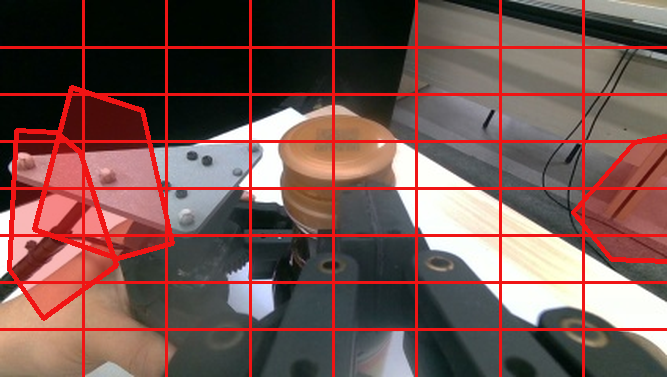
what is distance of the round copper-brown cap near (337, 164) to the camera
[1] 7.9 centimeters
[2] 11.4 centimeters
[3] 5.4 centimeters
[2]
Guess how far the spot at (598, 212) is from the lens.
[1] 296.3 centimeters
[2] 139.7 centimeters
[2]
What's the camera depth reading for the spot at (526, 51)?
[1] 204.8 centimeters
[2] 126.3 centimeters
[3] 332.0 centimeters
[2]
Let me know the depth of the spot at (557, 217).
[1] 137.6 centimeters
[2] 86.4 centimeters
[1]
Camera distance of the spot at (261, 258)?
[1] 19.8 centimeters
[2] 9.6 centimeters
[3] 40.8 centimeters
[1]
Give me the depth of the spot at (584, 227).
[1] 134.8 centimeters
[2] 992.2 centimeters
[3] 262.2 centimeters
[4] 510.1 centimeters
[1]
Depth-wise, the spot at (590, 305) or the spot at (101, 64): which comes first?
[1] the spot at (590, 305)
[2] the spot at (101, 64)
[1]
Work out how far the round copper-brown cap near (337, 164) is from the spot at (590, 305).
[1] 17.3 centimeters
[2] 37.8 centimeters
[2]
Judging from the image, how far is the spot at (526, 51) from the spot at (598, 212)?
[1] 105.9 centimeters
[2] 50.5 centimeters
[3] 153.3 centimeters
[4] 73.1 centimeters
[4]
